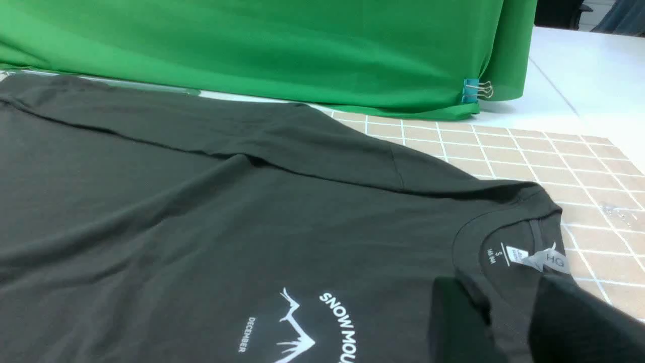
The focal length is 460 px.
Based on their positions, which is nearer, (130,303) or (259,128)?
(130,303)

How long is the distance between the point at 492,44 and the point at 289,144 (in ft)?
0.977

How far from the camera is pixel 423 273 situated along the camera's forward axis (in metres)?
0.356

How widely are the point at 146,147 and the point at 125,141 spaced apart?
2.8 cm

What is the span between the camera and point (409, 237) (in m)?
0.395

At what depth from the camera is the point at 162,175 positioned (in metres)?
0.452

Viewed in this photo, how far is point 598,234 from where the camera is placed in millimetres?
417

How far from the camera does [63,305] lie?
0.307m

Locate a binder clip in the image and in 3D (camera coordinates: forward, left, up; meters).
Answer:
(475,91), at (0.614, -0.193, 0.132)

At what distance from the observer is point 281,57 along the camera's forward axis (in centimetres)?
63.2

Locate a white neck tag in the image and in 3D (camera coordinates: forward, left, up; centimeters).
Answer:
(546, 259), at (36.6, -17.2, -5.6)

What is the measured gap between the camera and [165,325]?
29.9 centimetres

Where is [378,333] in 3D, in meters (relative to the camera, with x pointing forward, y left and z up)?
(0.305, -0.031, -0.095)

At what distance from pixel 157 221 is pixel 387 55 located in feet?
1.227

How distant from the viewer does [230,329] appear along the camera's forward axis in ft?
0.982

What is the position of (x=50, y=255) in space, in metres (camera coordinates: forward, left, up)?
(0.345, 0.211, -0.049)

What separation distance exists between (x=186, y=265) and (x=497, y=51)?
479 mm

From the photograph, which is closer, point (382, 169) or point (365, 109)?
point (382, 169)

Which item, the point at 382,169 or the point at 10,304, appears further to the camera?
the point at 382,169
